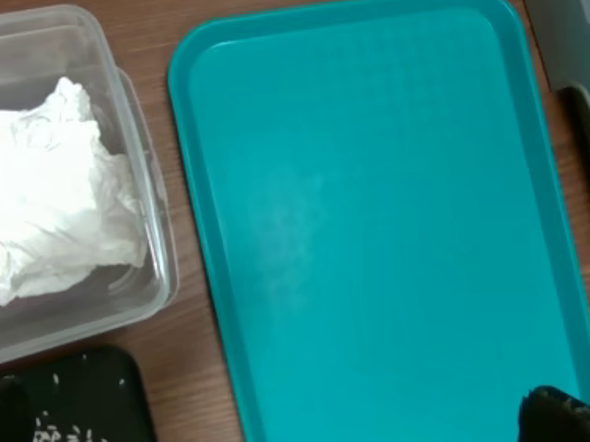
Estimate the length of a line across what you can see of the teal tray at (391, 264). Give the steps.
Actual size ≈ 30.5 cm
Edge pixels: (210, 290), (564, 210)
Size in pixels = √((564 − 210)² + (290 − 210)²) = 363 px
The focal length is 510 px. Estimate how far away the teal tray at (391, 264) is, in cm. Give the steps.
Depth = focal length × actual size / size in pixels = 510 × 30.5 / 363 = 42.9 cm
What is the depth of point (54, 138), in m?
0.349
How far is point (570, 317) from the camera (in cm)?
43.7
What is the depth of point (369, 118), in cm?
42.1
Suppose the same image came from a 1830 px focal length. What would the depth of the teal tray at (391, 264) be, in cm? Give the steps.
Depth = focal length × actual size / size in pixels = 1830 × 30.5 / 363 = 153.8 cm
